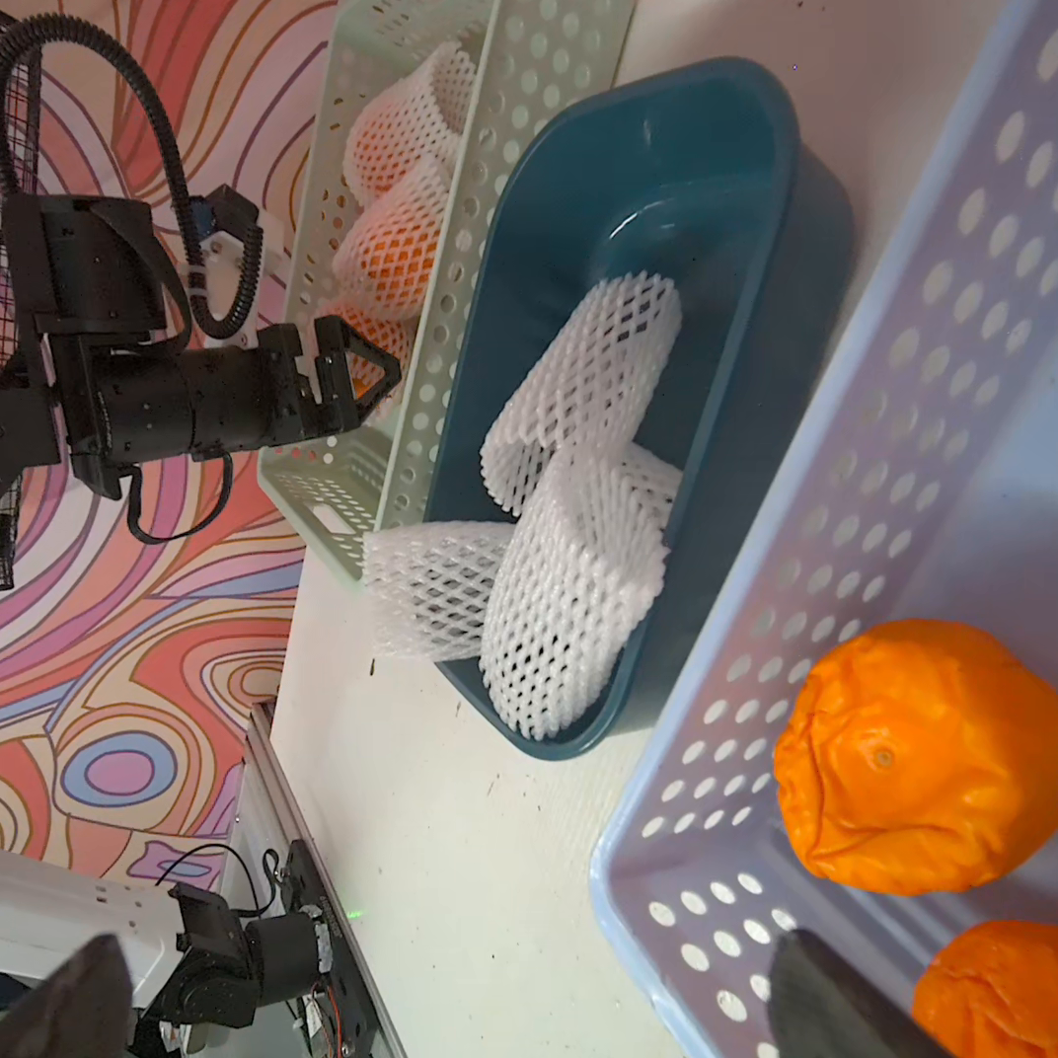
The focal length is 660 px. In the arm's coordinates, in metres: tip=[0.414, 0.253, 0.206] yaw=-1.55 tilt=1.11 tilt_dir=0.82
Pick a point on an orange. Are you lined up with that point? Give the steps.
Orange: pixel (932, 750)
Going straight down, the gripper lands at: (904, 872)
Error right in the image ≈ 0.012 m
Error up in the image ≈ 0.029 m
Image right, in the arm's axes = (cos(yaw), sin(yaw)) = (cos(-1.55), sin(-1.55)) = (0.021, -1.000)
Image up, in the arm's axes = (-sin(yaw), cos(yaw)) = (1.000, 0.021)
Move = error right × image right + error up × image up = 0.012 × (0.021, -1.000) + 0.029 × (1.000, 0.021) = (0.029, -0.011) m
Target = tip + move = (0.414, 0.253) + (0.029, -0.011) = (0.443, 0.242) m
Distance to move = √(0.029² + (-0.011)²) = 0.031 m
Lined up (within 0.02 m)? 0.031 ≥ 0.02, so no
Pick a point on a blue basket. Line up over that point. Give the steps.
Blue basket: pixel (668, 179)
Going straight down, the gripper lands at: (904, 872)
Error right in the image ≈ -0.074 m
Error up in the image ≈ 0.264 m
Image right, in the arm's axes = (cos(yaw), sin(yaw)) = (cos(-1.55), sin(-1.55)) = (0.021, -1.000)
Image up, in the arm's axes = (-sin(yaw), cos(yaw)) = (1.000, 0.021)
Move = error right × image right + error up × image up = -0.074 × (0.021, -1.000) + 0.264 × (1.000, 0.021) = (0.262, 0.080) m
Target = tip + move = (0.414, 0.253) + (0.262, 0.080) = (0.676, 0.333) m
Distance to move = √(0.262² + 0.080²) = 0.274 m
Lined up to begin with (within 0.02 m)? 0.274 ≥ 0.02, so no
